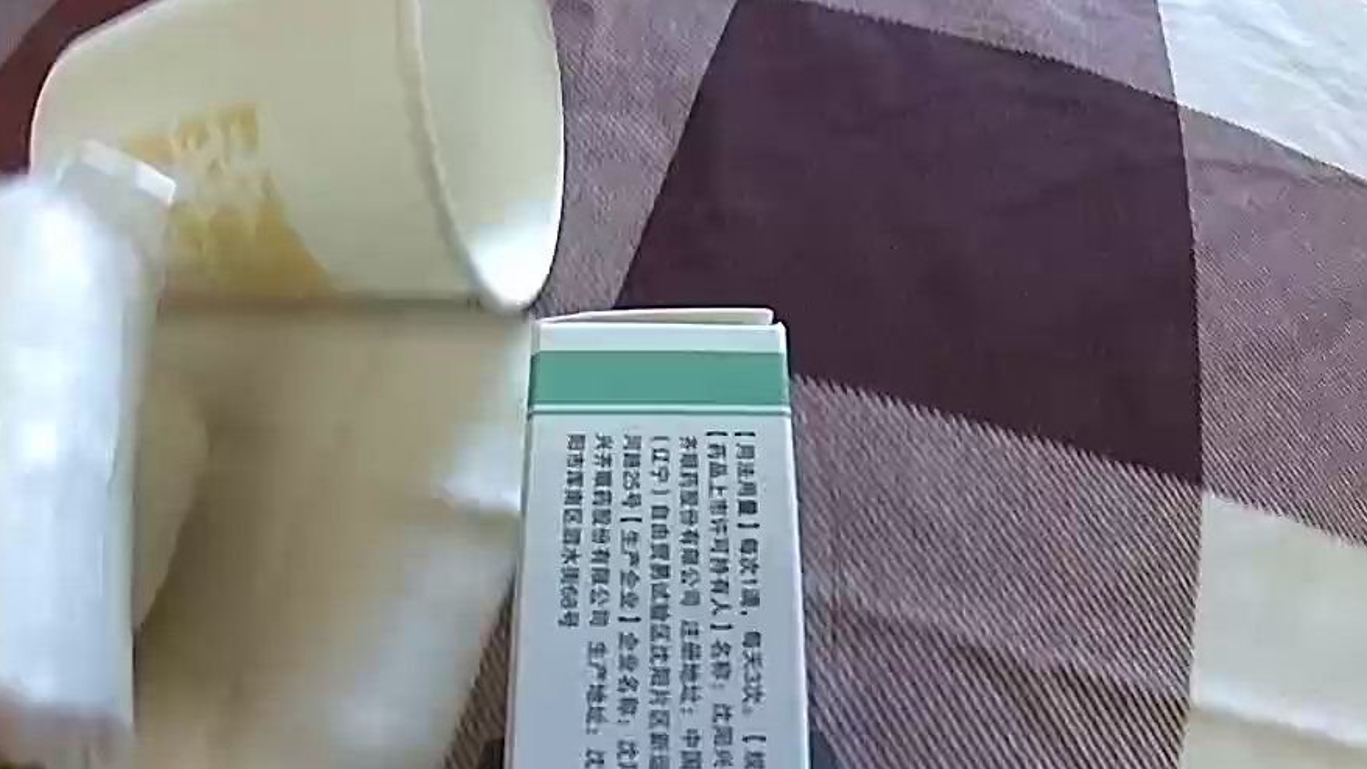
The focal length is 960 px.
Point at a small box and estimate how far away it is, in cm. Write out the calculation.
Location: (665, 693)
Opposite edges: (507, 721), (809, 724)
Span in pixels = sqrt((809 - 507)^2 + (724 - 721)^2) = 302 px
True span: about 3.0 cm
Distance = focal length * true span / span in pixels = 960 * 3.0 / 302 = 9.5 cm
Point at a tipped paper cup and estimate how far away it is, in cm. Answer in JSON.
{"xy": [354, 101], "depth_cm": 11.6}
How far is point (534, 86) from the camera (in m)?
0.163
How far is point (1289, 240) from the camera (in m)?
0.172
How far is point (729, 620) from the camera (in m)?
0.097
